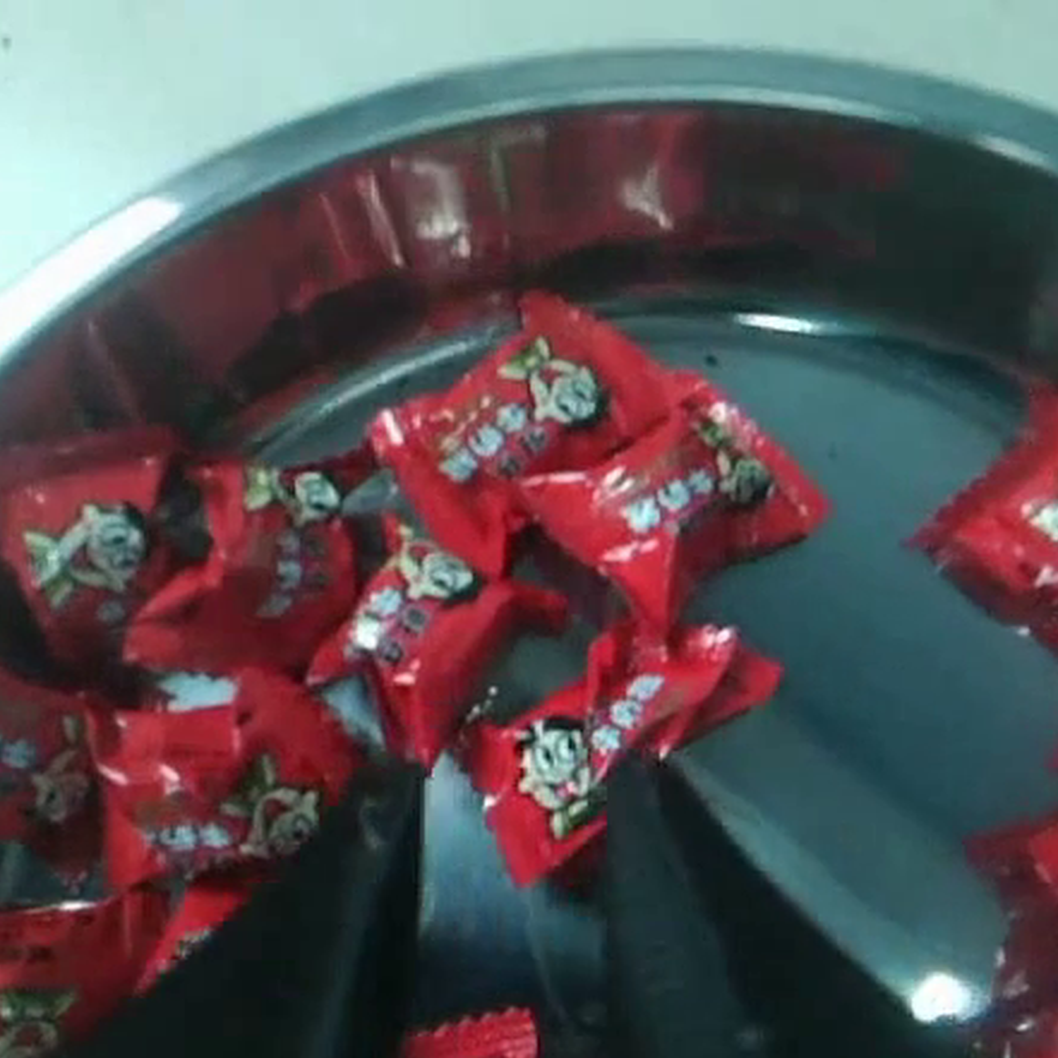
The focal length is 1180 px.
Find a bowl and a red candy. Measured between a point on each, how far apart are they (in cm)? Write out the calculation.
Bowl: at (874, 250), depth: about 16.9 cm
Red candy: at (569, 389), depth: about 16.5 cm
Difference across the image: about 4.8 cm
Depth difference = 16.9 - 16.5 = 0.4 cm
Total distance = sqrt(difference across the image^2 + depth difference^2) = sqrt(4.8^2 + 0.4^2) = 4.8 cm
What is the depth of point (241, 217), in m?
0.153
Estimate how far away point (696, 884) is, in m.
0.091
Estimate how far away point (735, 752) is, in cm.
16.7
